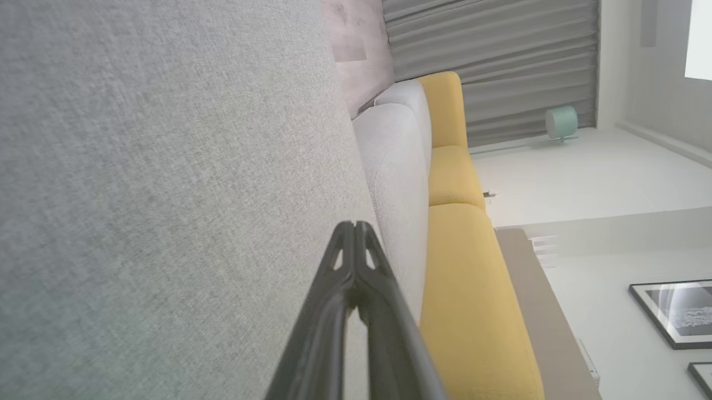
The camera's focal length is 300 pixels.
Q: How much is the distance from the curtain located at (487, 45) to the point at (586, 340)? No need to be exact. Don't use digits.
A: One hundred sixteen inches
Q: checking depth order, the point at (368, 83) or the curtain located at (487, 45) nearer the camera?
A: The point at (368, 83)
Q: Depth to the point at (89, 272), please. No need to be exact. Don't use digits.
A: Four inches
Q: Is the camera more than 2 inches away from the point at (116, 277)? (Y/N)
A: Y
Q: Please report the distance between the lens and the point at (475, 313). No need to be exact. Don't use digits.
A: Thirty-eight inches
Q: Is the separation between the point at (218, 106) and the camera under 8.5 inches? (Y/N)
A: Y
